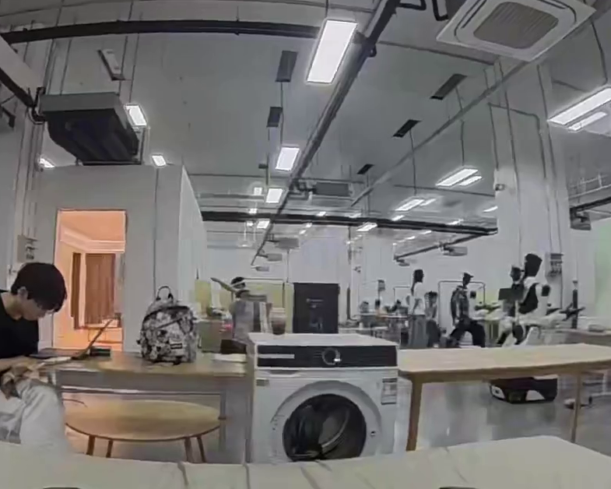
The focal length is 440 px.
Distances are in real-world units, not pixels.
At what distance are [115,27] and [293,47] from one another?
3.97 metres

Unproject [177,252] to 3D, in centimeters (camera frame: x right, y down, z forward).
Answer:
(-195.7, 10.9, 663.1)

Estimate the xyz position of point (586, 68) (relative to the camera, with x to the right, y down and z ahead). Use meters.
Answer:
(5.251, -3.333, 6.901)

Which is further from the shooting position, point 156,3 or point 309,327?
point 309,327

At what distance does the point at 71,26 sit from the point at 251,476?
460.2 cm

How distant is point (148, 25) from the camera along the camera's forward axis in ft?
13.19

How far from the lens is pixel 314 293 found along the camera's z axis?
877.1 cm

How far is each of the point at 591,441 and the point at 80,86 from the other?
30.002ft

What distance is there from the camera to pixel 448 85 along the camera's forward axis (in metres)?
8.42

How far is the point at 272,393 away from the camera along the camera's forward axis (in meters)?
1.65

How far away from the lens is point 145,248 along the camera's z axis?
6.50 m

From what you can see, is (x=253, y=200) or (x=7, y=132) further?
(x=253, y=200)

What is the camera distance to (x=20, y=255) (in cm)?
565.7

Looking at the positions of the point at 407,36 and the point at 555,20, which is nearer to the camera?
the point at 555,20

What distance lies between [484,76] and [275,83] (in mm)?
4059

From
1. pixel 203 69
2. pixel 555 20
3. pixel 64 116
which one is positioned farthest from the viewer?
pixel 203 69

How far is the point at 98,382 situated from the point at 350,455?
1.10 metres

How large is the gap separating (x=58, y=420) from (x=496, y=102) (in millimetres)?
8006

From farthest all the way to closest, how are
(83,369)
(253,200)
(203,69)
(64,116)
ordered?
(253,200) → (203,69) → (64,116) → (83,369)

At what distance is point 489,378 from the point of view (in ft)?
5.97

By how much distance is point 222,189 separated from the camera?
937.7 centimetres

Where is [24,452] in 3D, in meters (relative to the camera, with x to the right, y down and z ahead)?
(-0.746, 0.550, 0.933)

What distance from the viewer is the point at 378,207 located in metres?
9.68
